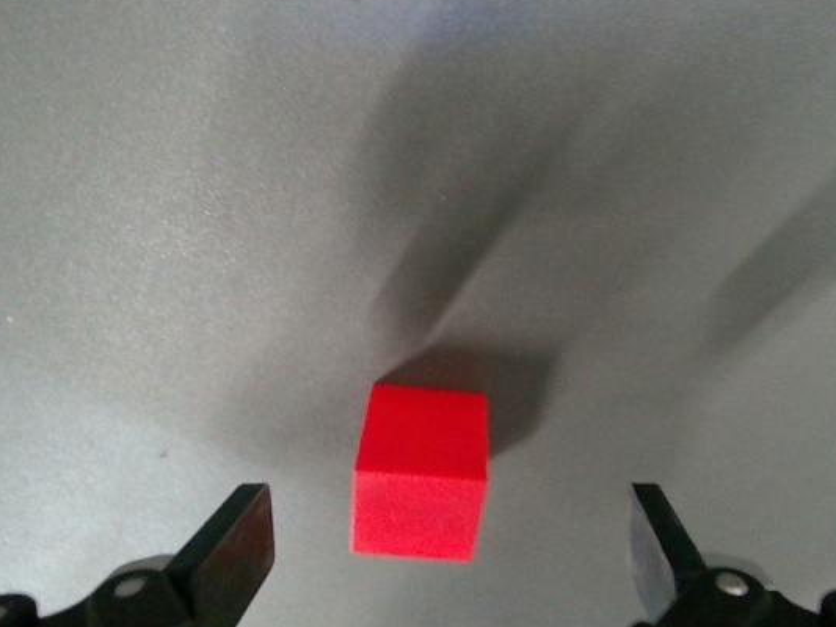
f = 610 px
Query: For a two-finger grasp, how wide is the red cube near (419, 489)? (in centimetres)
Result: 3.4
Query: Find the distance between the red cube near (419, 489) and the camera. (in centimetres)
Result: 15.6
